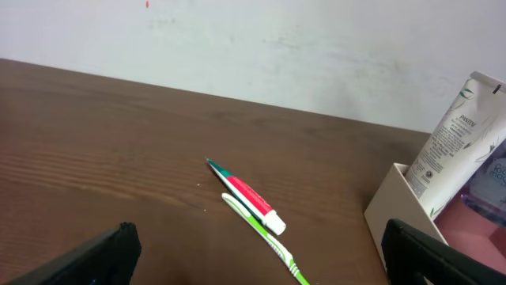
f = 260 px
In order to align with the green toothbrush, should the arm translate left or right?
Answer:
Right
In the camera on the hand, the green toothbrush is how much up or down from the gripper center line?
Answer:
157 mm down
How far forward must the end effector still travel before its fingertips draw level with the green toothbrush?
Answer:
Approximately 122 mm
